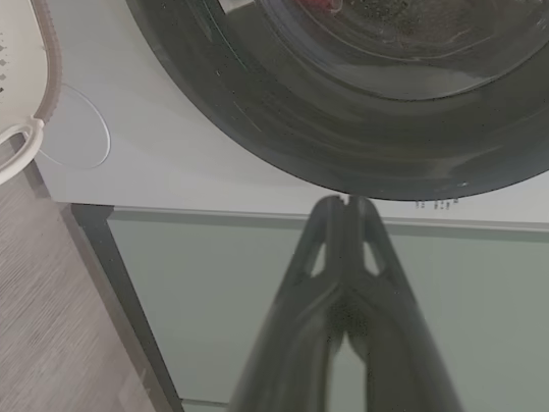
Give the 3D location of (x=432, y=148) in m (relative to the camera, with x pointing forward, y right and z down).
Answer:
(0.482, 0.157, -0.058)

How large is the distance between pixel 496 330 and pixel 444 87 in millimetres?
374

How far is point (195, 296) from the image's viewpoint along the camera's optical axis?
2.543ft

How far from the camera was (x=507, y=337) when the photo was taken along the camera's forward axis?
66.5 centimetres

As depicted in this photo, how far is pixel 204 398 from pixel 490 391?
50.8 centimetres

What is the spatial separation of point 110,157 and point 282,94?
0.25m

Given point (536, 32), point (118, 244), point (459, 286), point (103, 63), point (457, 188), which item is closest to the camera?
point (536, 32)

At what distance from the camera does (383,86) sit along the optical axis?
1.642 feet

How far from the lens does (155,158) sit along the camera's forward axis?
618 mm

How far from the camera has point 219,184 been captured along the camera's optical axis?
2.016 ft

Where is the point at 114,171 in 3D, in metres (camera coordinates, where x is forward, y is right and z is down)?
(0.651, -0.192, -0.043)

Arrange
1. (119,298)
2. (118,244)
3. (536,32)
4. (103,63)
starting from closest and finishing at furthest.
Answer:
1. (536,32)
2. (103,63)
3. (118,244)
4. (119,298)

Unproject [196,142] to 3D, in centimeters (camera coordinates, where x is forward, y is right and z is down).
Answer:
(58.8, -8.6, -7.3)

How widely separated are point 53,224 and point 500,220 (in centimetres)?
61.0

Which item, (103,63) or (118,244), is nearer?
(103,63)

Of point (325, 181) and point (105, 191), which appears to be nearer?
point (325, 181)

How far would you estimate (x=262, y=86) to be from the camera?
0.49 meters

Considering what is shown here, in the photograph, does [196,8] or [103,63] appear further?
[103,63]

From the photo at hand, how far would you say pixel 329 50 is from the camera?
50.6 centimetres

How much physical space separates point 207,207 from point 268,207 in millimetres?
79

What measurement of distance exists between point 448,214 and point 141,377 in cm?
72.1

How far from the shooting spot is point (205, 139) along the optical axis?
0.58m

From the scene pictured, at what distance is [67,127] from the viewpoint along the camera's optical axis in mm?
628
